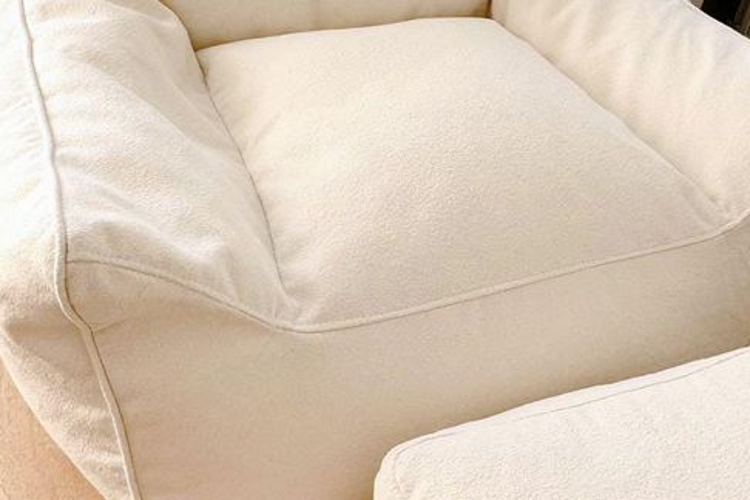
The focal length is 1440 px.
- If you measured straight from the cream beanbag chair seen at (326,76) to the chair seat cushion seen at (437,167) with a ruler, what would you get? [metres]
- 0.188 m.
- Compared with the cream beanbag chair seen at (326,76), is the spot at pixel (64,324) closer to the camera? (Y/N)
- Y.
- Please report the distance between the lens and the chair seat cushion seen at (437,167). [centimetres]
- 133.0 cm.
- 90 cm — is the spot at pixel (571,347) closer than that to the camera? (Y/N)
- N.
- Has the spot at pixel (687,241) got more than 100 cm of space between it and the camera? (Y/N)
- Y.
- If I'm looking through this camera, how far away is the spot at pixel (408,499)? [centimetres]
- 118.9 cm.
